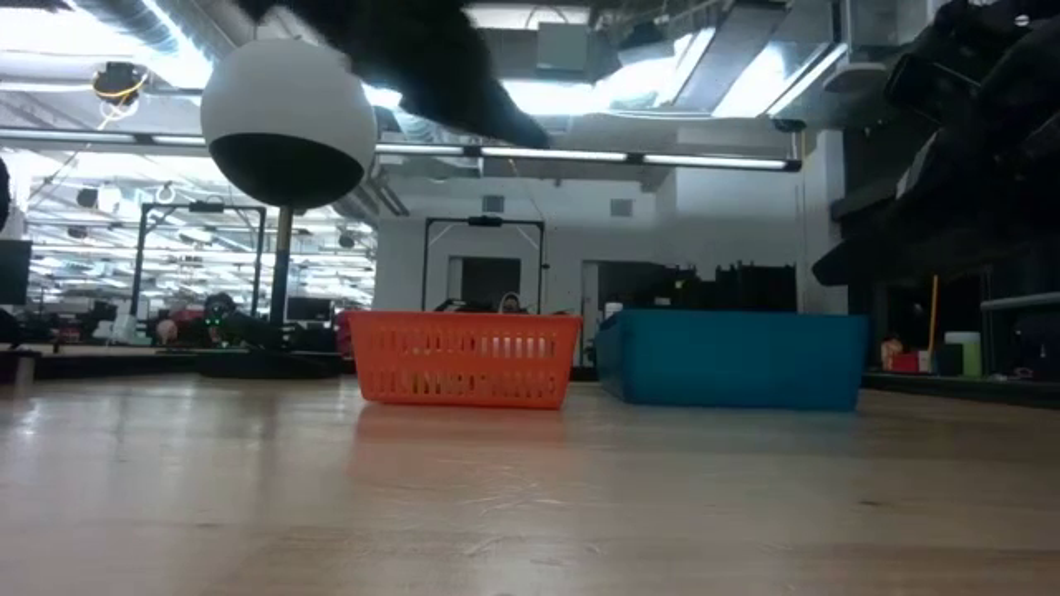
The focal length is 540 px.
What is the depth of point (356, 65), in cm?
25.8
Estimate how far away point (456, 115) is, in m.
0.328
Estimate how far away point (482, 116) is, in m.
0.332
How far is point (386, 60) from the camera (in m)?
0.256
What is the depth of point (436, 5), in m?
0.310
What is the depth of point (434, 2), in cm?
31.2
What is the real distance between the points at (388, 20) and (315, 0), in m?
0.104
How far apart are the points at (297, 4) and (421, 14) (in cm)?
12.8
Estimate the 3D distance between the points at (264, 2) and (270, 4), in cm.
0.6
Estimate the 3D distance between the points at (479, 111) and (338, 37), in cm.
9.4
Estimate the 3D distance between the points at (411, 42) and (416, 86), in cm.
8.3
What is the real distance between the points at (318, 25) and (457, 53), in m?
0.100
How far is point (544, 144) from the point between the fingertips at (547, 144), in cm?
0.5
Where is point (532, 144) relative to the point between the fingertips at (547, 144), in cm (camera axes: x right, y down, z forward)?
-1.0, 0.1, -0.5
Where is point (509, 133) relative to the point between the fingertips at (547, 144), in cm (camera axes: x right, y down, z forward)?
-2.4, -0.5, -0.8
